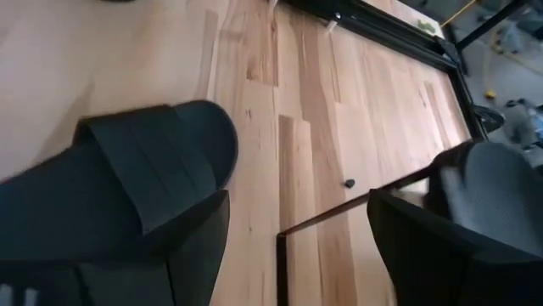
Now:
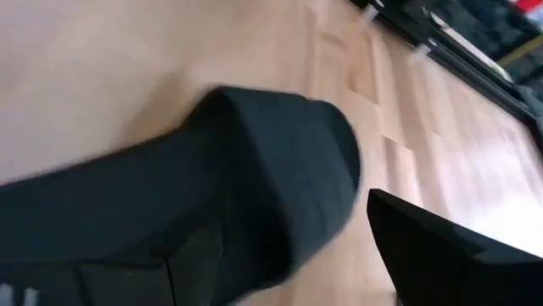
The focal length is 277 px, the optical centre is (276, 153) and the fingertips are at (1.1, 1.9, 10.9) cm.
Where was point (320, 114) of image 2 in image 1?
[186, 117]
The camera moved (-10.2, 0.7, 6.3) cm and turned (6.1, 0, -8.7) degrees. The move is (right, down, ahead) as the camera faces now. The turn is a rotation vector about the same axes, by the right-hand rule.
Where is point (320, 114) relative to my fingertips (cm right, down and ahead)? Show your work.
Match in image 1: (186, 117)
Lens distortion: small
With the camera's turn undone = (186, 117) rotated by (-6.1, 0, 8.7) degrees = (191, 134)
Shift in x = 191 - 320 = -129 px
Pixels from centre = 191 - 276 = -85 px
Depth = (focal length * move right - pixels from centre * move ahead) / shift = (277 * (-10.2) - (-85) * 6.3) / (-129) = (-2825.4 - (-535.5)) / (-129) = -2289.9 / (-129) = 17.8 cm
Right of the camera = (x - centre x) * depth / focal length = (320 - 276) * 17.8 / 277 = 2.8 cm
Down from the camera = (y - centre y) * depth / focal length = (114 - 153) * 17.8 / 277 = -2.5 cm
Offset = (right, down, depth) - fingertips = (2.8, -2.5, 17.8) - (1.1, 1.9, 10.9) = (1.7, -4.4, 6.9) cm
Is that point where the fingertips would close? no
